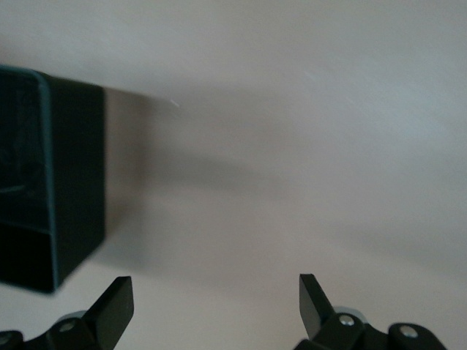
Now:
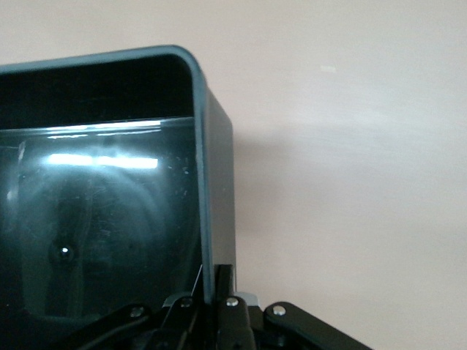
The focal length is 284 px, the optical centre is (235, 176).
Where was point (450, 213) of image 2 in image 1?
out of view
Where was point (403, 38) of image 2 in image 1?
out of view
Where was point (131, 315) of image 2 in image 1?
on the gripper
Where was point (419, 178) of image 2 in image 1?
out of view
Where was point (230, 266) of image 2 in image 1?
on the gripper
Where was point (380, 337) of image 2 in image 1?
out of view
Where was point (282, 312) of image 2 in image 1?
on the gripper
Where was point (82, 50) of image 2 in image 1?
out of view
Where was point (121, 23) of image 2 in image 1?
out of view
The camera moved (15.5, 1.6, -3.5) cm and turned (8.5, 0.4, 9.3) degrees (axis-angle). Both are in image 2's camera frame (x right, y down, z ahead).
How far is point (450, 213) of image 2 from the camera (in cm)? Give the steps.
Same point in image 1: out of view, so can't triangulate
Estimated depth ~ 31.3 cm
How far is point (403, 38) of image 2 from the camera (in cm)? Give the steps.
Same point in image 1: out of view, so can't triangulate
Estimated depth ~ 29.8 cm
